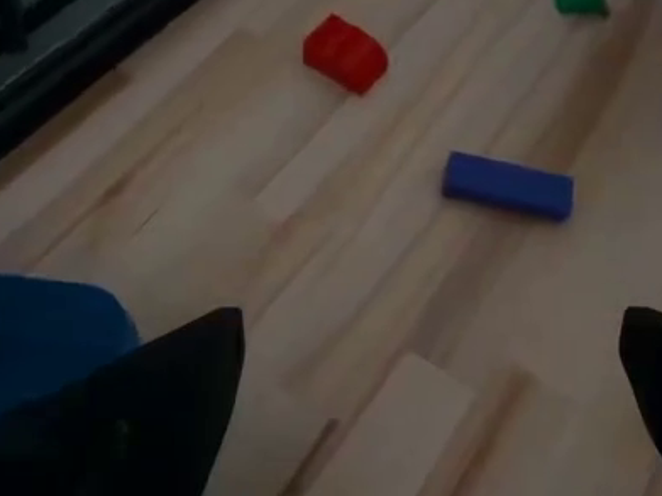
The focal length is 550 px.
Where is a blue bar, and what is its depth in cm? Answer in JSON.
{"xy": [507, 185], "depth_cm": 31.7}
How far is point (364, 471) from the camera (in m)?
0.26
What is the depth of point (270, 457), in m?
0.26
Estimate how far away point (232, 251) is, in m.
0.30
